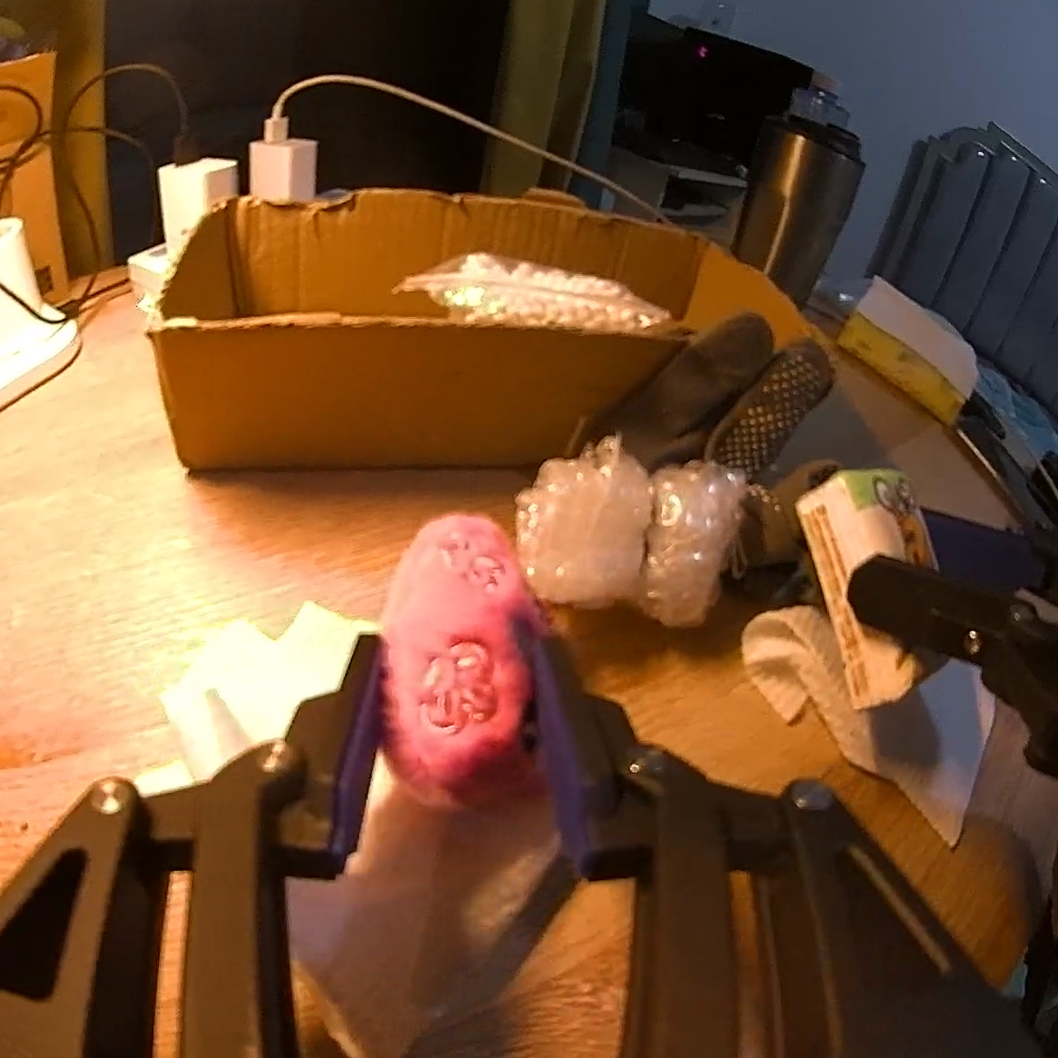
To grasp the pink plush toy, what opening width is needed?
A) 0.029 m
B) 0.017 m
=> A
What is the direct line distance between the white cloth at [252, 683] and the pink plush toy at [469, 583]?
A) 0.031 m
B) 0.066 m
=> B
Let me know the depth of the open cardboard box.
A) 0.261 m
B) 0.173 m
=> B
